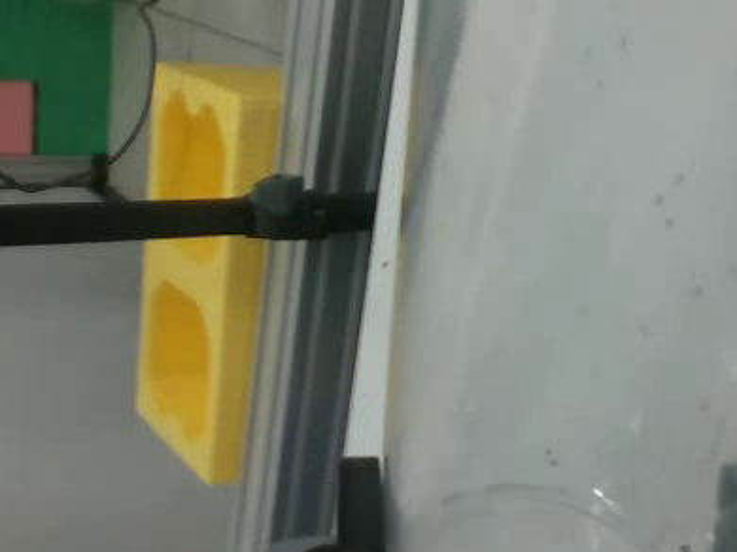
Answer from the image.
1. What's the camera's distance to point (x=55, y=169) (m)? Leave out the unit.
2.44
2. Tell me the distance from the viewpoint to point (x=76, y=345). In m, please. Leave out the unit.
1.60
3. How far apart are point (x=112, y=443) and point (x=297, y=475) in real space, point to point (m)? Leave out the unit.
0.60
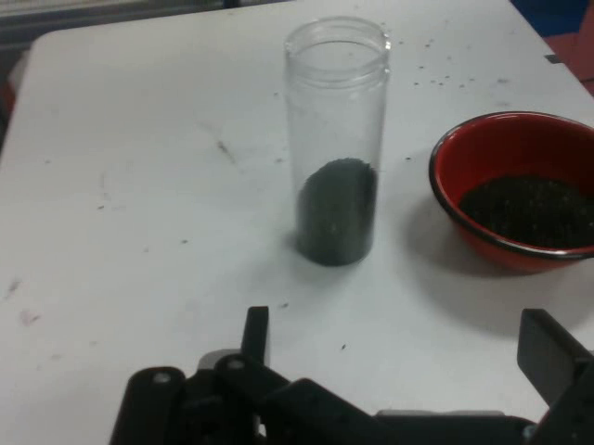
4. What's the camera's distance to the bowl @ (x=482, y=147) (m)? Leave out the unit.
0.46
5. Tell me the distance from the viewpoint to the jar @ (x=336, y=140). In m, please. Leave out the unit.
0.34
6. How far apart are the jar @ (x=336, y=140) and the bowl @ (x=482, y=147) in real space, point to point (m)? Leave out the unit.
0.18
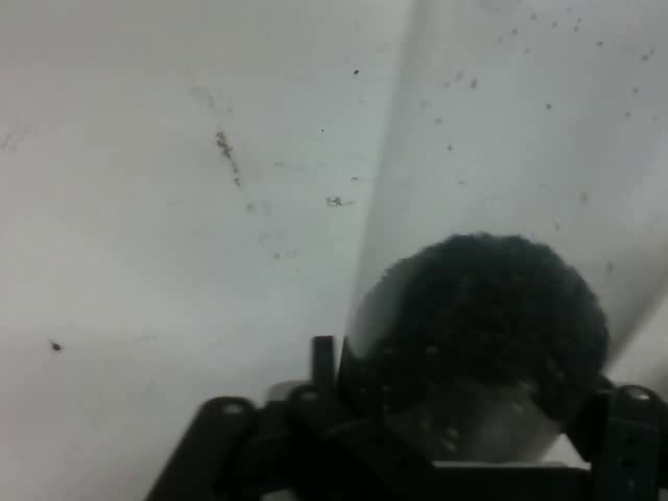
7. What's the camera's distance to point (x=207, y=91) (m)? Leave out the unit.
0.32
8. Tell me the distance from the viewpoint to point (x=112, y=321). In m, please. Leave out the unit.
0.22
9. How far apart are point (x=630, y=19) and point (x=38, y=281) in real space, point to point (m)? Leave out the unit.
0.40
